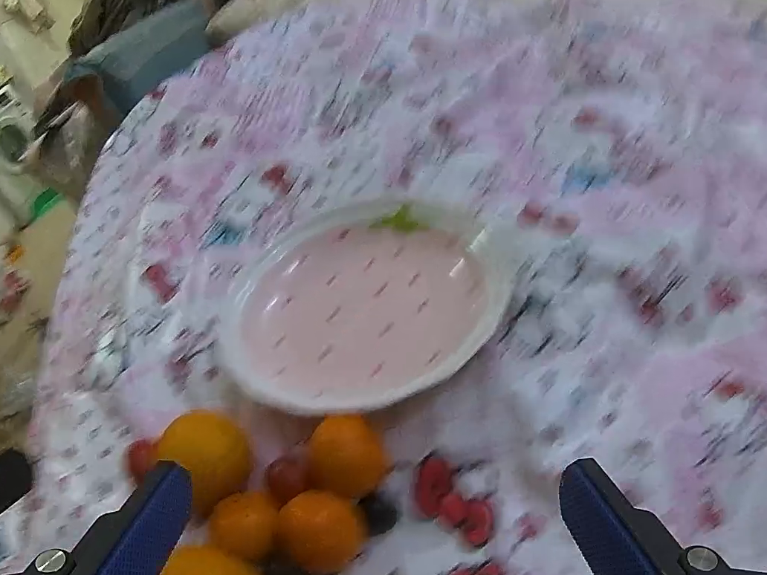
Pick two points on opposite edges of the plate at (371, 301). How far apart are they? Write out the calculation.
Real size ≈ 20.4 cm
Opposite edges: (224, 365), (509, 243)
Size in the image = sqrt((509 - 224)^2 + (365 - 243)^2) = 310 px
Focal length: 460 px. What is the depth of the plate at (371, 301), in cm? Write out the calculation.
Distance = focal length * real size / size in the image = 460 * 20.4 / 310 = 30.3 cm
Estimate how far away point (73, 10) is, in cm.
202.8
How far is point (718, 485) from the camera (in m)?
0.169
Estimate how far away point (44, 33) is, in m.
1.905
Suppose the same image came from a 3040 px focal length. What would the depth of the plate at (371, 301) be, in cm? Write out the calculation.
Distance = focal length * real size / size in the image = 3040 * 20.4 / 310 = 200.1 cm
